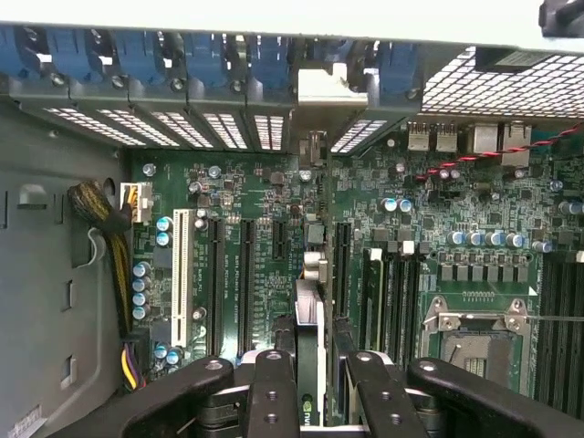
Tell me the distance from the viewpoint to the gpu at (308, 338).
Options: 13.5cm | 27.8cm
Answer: 13.5cm
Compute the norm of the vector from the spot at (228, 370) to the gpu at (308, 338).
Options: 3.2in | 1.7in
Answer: 1.7in
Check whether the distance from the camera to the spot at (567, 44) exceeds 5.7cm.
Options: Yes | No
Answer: Yes
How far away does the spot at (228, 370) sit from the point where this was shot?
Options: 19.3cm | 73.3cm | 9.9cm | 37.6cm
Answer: 9.9cm
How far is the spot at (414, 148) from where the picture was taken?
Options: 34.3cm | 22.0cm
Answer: 22.0cm
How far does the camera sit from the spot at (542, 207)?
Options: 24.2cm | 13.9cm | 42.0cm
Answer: 24.2cm
